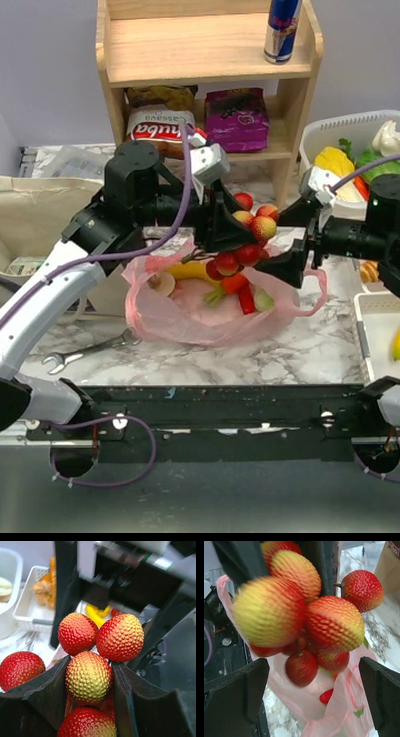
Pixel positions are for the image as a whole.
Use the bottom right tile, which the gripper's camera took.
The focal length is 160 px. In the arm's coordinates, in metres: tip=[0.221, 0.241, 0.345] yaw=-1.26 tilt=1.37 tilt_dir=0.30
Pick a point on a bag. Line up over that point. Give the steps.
Bag: at (307, 704)
Spot straight below the gripper: (313, 660)
Error right in the image ≈ -0.026 m
Error up in the image ≈ -0.002 m
Image right, in the arm's axes = (cos(yaw), sin(yaw)) = (cos(-1.26), sin(-1.26)) = (0.306, -0.952)
Image up, in the arm's axes = (-sin(yaw), cos(yaw)) = (0.952, 0.306)
Move = error right * image right + error up * image up = -0.026 * (0.306, -0.952) + (-0.002) * (0.952, 0.306) = (-0.010, 0.024) m
Target = tip + move = (0.221, 0.241) + (-0.010, 0.024) = (0.211, 0.265) m
Distance to move = sqrt((-0.010)^2 + 0.024^2) = 0.026 m
Lined up before the move (within 0.02 m)? 0.026 >= 0.02, so no
